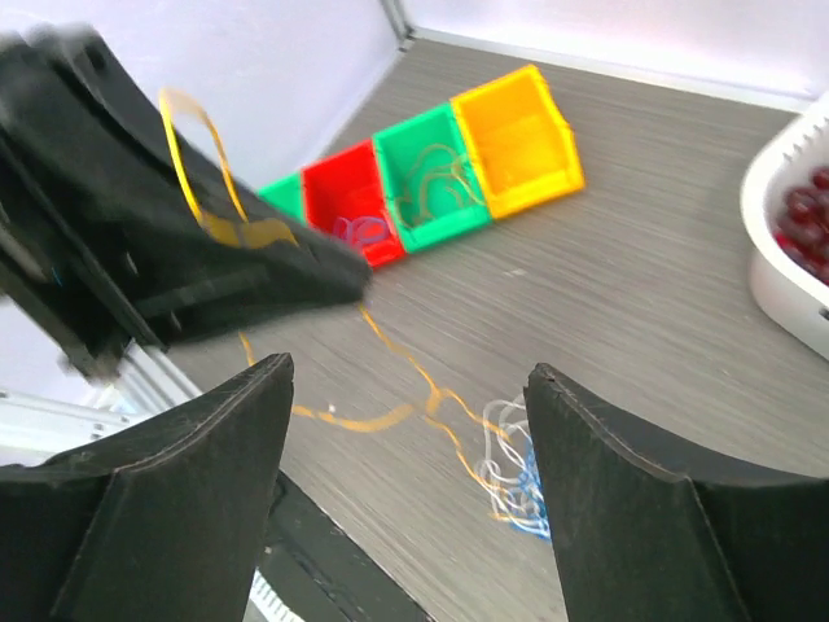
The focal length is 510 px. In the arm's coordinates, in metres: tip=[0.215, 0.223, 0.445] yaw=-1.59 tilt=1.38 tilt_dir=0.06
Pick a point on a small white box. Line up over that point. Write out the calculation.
Small white box: at (790, 294)
Where the gripper would land: (572, 519)
Offset right in the image: about 0.215 m
Offset up in the image: about 0.163 m
Image right, in the arm's axes = (cos(yaw), sin(yaw)) = (cos(-1.59), sin(-1.59)) = (-0.019, -1.000)
Image up, in the arm's axes = (-sin(yaw), cos(yaw)) = (1.000, -0.019)
Move = offset right * image right + offset up * image up = 0.215 * (-0.019, -1.000) + 0.163 * (1.000, -0.019) = (0.159, -0.218) m
Target = tip + move = (0.215, 0.223) + (0.159, -0.218) = (0.374, 0.005) m
Length of the move = sqrt(0.159^2 + (-0.218)^2) = 0.270 m
Lined up to begin with (within 0.02 m)? 0.270 >= 0.02, so no
